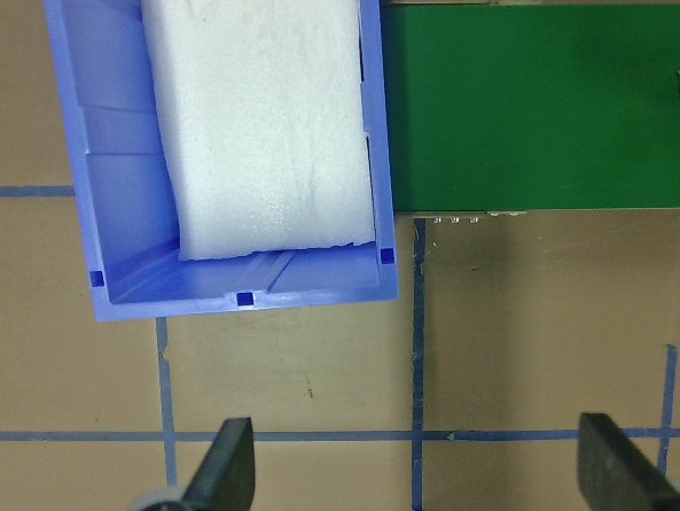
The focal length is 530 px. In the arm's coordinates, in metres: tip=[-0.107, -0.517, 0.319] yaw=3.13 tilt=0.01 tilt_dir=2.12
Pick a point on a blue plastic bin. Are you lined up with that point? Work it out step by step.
Blue plastic bin: at (139, 280)
Spot straight below the gripper: (389, 291)
Offset right in the picture ≈ -0.178 m
Offset up in the picture ≈ 0.004 m
Picture right, in the arm's axes = (cos(yaw), sin(yaw)) = (cos(3.13), sin(3.13)) = (-1.000, 0.012)
Picture up, in the arm's axes = (-sin(yaw), cos(yaw)) = (-0.012, -1.000)
Move = offset right × picture right + offset up × picture up = -0.178 × (-1.000, 0.012) + 0.004 × (-0.012, -1.000) = (0.178, -0.006) m
New position = tip + move = (-0.107, -0.517) + (0.178, -0.006) = (0.071, -0.523) m
Length of the move = √(0.178² + (-0.006)²) = 0.178 m
Lined up (within 0.02 m)? 0.178 ≥ 0.02, so no
